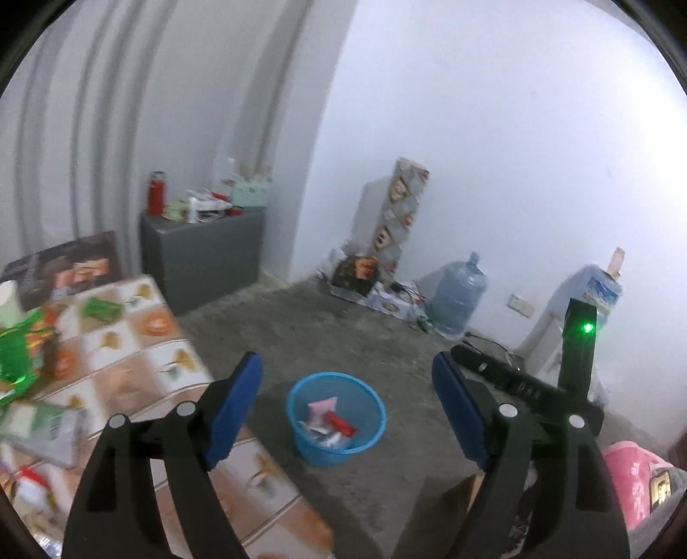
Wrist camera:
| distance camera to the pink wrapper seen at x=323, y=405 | 0.708 m |
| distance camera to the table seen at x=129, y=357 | 0.284 m |
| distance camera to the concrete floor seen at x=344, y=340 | 1.182 m |
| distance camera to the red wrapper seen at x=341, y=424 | 0.696 m |
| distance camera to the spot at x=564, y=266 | 1.116 m |
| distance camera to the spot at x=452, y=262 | 1.437 m |
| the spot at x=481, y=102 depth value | 1.063 m |
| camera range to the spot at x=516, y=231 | 1.224 m |
